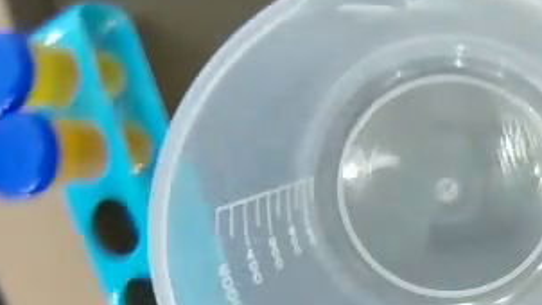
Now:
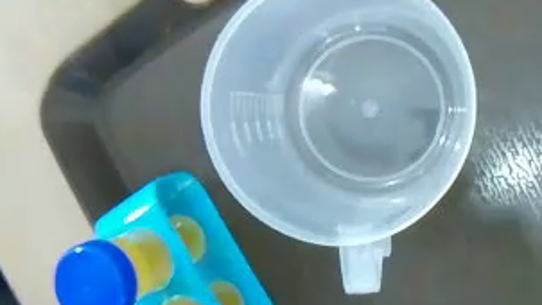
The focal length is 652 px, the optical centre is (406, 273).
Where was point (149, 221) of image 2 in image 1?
[68, 40]
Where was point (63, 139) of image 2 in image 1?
out of view
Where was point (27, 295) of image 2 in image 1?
out of view
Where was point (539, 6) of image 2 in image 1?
out of view
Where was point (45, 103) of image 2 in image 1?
out of view
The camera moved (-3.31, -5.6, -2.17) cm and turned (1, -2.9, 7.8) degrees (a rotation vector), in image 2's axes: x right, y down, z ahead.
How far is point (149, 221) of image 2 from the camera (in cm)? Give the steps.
In image 1: (68, 40)
Lens distortion: too large to triangulate
Estimated depth ≈ 28.5 cm
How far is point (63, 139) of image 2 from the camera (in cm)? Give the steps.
In image 1: out of view, so can't triangulate
Estimated depth ≈ 31.3 cm
